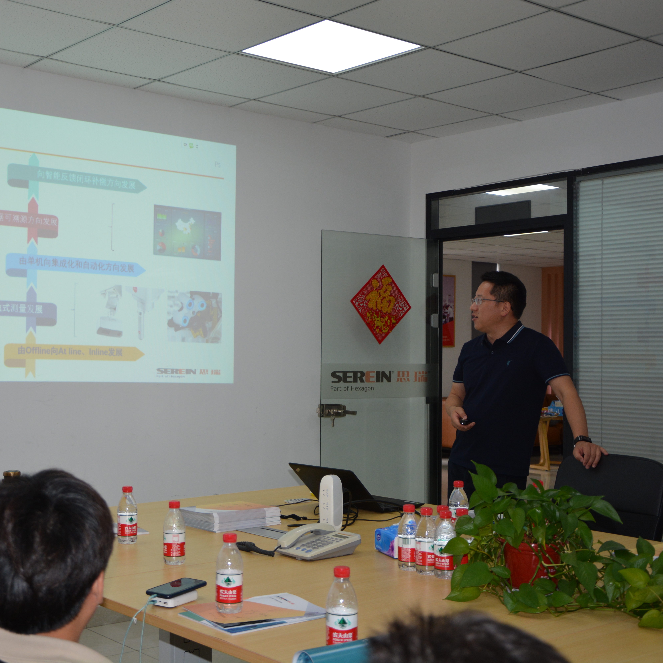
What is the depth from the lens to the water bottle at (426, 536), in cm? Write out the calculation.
Edges: (426, 506), (424, 574)
Actual size across the view ≈ 19.1 cm
Size in the image = sqrt((426 - 424)^2 + (574 - 506)^2) = 68 px
Focal length ≈ 1020 px
Depth = focal length * actual size / size in the image = 1020 * 19.1 / 68 = 286.5 cm
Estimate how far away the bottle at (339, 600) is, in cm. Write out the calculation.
Edges: (341, 565), (341, 643)
Actual size across the view ≈ 15.6 cm
Size in the image = 643 - 565 = 78 px
Depth = focal length * actual size / size in the image = 1020 * 15.6 / 78 = 204.0 cm
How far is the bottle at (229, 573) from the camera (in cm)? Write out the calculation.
Edges: (230, 532), (228, 614)
Actual size across the view ≈ 19.0 cm
Size in the image = sqrt((230 - 228)^2 + (614 - 532)^2) = 82 px
Depth = focal length * actual size / size in the image = 1020 * 19.0 / 82 = 236.3 cm
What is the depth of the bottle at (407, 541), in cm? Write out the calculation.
Edges: (408, 503), (405, 570)
Actual size across the view ≈ 18.5 cm
Size in the image = sqrt((408 - 405)^2 + (570 - 503)^2) = 67 px
Depth = focal length * actual size / size in the image = 1020 * 18.5 / 67 = 281.6 cm
